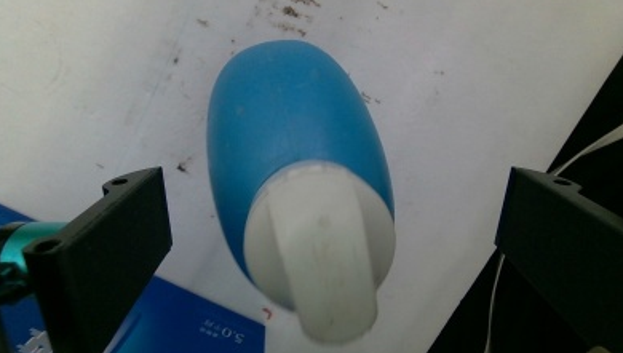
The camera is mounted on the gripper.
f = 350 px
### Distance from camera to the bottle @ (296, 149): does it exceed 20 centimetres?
no

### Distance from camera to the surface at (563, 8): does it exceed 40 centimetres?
no

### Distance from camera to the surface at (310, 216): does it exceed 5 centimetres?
yes

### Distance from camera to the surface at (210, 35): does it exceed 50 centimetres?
no

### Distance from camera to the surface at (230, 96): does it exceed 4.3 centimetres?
yes

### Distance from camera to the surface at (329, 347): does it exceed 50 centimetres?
no

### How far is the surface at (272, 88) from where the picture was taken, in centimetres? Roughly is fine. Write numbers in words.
nine centimetres

